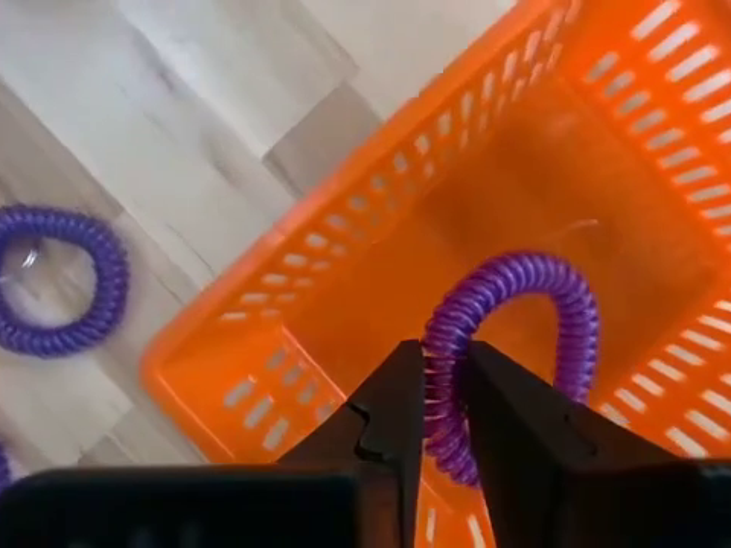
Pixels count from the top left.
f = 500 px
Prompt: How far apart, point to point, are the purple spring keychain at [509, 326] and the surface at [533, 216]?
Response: It comes to 1.5 in.

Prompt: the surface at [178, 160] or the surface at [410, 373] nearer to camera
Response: The surface at [410, 373].

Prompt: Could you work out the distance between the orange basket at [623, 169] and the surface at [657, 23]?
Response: It comes to 1.9 in.

